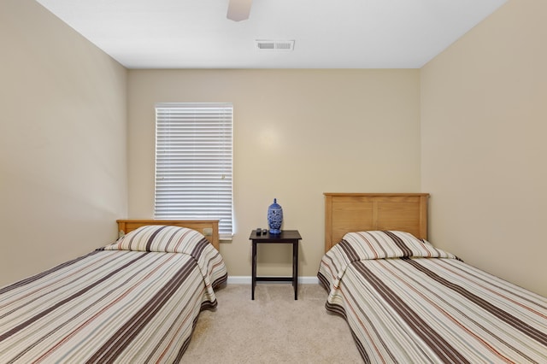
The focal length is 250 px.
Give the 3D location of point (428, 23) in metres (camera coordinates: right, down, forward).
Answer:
(1.27, -1.30, 2.01)

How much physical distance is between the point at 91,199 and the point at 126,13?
5.38ft

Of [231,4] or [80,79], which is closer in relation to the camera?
[231,4]

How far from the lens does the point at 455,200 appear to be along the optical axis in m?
2.31

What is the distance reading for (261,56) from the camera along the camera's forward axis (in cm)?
256

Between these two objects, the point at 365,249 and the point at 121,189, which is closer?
the point at 365,249

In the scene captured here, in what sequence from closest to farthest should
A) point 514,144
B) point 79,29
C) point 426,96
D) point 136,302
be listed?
point 136,302 → point 514,144 → point 79,29 → point 426,96

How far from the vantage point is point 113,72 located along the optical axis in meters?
2.63

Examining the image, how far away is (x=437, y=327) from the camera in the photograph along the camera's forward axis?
3.88ft

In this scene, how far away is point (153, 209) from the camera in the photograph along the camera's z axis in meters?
2.90

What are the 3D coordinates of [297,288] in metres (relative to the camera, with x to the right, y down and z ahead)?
(0.24, 1.06, 2.46)

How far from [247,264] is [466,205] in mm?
2262

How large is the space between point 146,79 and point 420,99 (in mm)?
3195

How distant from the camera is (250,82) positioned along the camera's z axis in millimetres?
2857

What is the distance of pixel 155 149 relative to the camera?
2896mm

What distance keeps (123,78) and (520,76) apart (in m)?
3.62

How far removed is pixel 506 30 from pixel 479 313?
195cm

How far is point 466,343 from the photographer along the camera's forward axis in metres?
1.06

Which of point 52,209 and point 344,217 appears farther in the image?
point 344,217

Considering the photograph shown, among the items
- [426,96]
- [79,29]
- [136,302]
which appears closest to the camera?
[136,302]

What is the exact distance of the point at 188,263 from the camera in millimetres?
2098

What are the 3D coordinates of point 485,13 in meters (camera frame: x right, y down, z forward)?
(1.62, -1.30, 1.88)

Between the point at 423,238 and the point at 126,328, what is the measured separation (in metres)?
2.79
